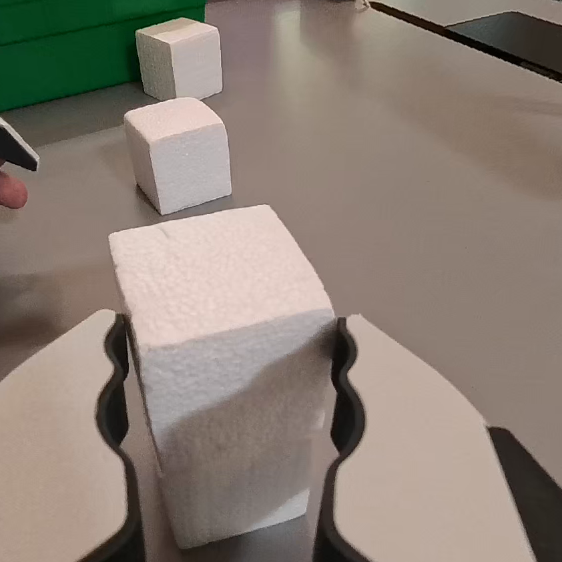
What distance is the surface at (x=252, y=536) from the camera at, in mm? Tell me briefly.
The distance between the lens and the surface at (x=252, y=536) is 179 mm.
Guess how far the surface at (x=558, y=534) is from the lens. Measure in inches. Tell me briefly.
The range from the camera to the surface at (x=558, y=534) is 2.9 in.
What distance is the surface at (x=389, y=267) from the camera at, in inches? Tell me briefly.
The estimated depth of the surface at (x=389, y=267) from the camera is 11.8 in.
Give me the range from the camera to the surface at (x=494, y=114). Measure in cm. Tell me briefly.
Measured from the camera, the surface at (x=494, y=114) is 44.6 cm away.
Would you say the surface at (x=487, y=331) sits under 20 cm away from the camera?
no
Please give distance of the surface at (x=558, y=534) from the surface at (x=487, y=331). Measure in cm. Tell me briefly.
Measured point to point, the surface at (x=558, y=534) and the surface at (x=487, y=331) are 19.7 cm apart.
